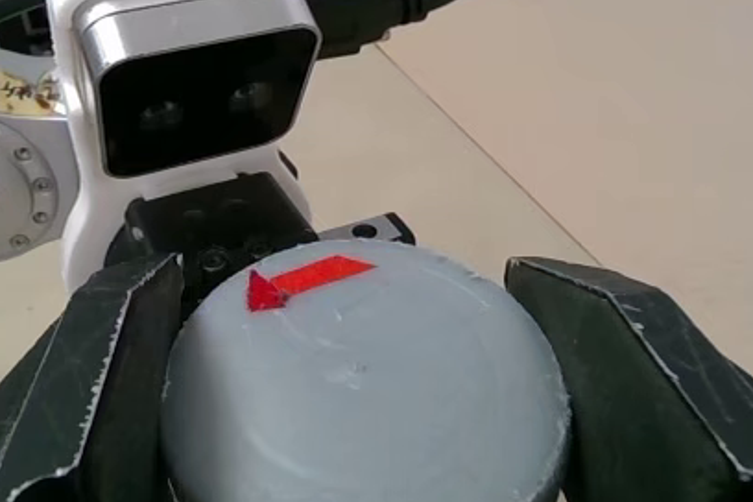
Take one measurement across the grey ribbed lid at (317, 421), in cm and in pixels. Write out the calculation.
True size ≈ 4.5 cm
Endpoints: (164, 398), (562, 459)
Size in the image = sqrt((562 - 164)^2 + (459 - 398)^2) = 403 px
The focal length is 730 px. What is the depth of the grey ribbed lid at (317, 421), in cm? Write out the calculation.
Distance = focal length * true size / size in the image = 730 * 4.5 / 403 = 8.2 cm
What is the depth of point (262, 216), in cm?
16.5
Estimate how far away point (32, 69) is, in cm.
21.6
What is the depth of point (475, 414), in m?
0.080
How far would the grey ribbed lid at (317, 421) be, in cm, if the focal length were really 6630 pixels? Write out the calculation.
Distance = focal length * true size / size in the image = 6630 * 4.5 / 403 = 74.0 cm
